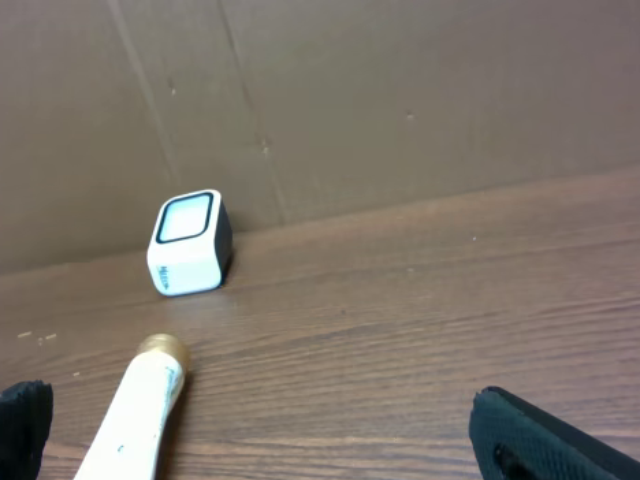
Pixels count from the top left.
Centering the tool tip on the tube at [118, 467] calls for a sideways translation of 4 in to the left.
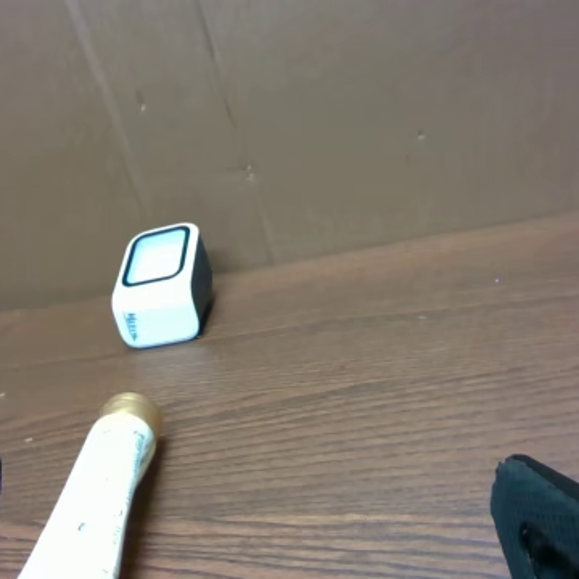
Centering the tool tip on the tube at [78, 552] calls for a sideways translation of 4 in to the left.
